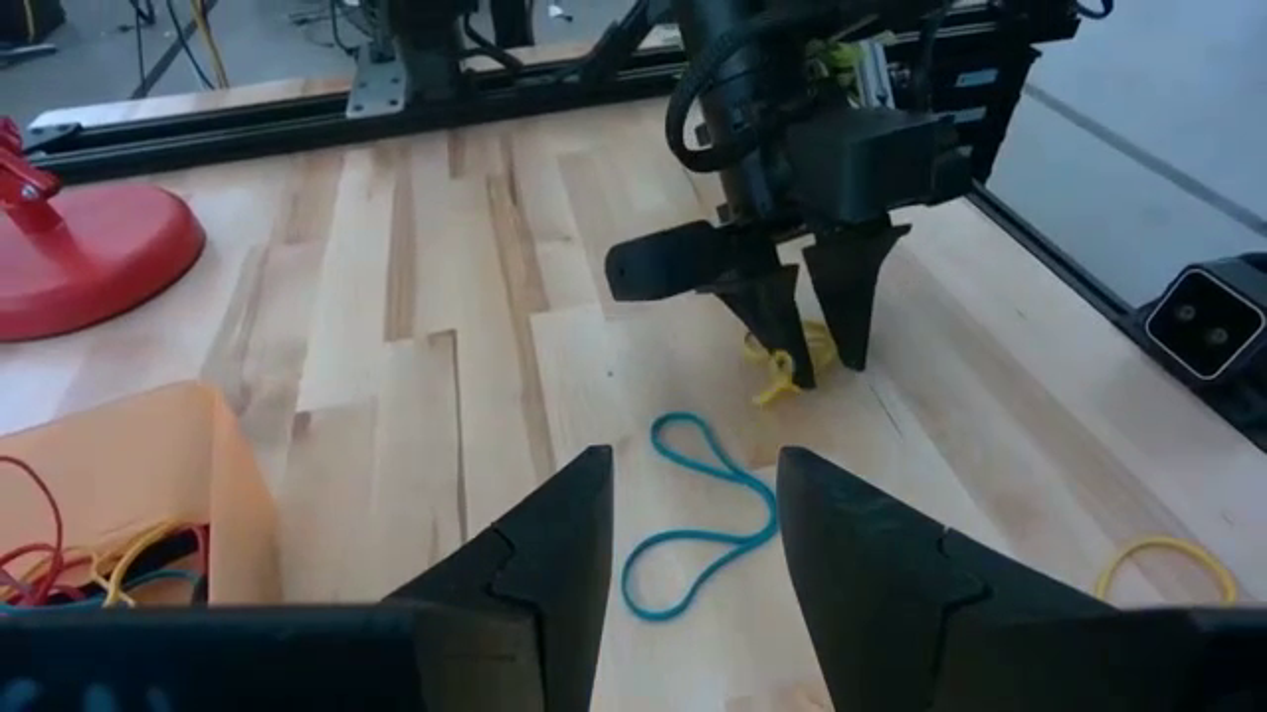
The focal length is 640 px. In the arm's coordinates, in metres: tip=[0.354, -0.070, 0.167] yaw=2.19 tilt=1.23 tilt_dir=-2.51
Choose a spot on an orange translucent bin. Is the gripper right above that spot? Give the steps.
Orange translucent bin: at (143, 461)
Spot straight below the gripper: below the picture
Offset right in the picture ≈ -0.225 m
Offset up in the picture ≈ 0.108 m
Picture right, in the arm's axes = (cos(yaw), sin(yaw)) = (cos(2.19), sin(2.19)) = (-0.580, 0.814)
Picture up, in the arm's axes = (-sin(yaw), cos(yaw)) = (-0.814, -0.580)
Move = offset right × picture right + offset up × picture up = -0.225 × (-0.580, 0.814) + 0.108 × (-0.814, -0.580) = (0.043, -0.246) m
Goal = tip + move = (0.354, -0.070) + (0.043, -0.246) = (0.397, -0.316) m
Length of the move = √(0.043² + (-0.246)²) = 0.250 m
Lined up (within 0.02 m)? 0.250 ≥ 0.02, so no
